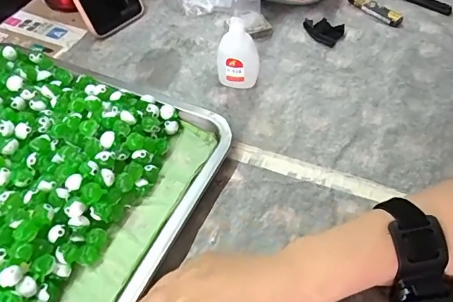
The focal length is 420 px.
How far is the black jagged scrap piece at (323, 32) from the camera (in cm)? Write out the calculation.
Endpoints: (303, 22), (344, 35)
Real span ≈ 5.5 cm
Apparent span = √((344 − 303)² + (35 − 22)²) = 43 px
Distance from the camera = focal length × real span / apparent span = 420 × 5.5 / 43 = 53.7 cm
